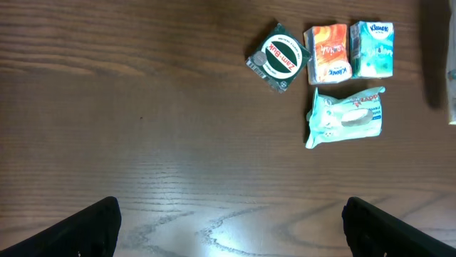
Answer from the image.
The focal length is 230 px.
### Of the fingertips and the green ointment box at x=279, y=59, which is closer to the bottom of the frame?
the fingertips

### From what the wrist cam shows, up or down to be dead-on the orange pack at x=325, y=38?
up

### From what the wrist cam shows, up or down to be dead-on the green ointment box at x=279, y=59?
up

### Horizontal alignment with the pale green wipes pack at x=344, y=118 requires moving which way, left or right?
right

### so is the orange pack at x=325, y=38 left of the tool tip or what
no

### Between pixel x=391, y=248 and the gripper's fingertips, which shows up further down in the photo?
pixel x=391, y=248

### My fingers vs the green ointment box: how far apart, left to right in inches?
2.5 in to the right

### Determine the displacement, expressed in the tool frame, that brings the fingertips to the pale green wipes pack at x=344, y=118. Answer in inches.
5.9 in to the right / 1.9 in down / 8.1 in forward

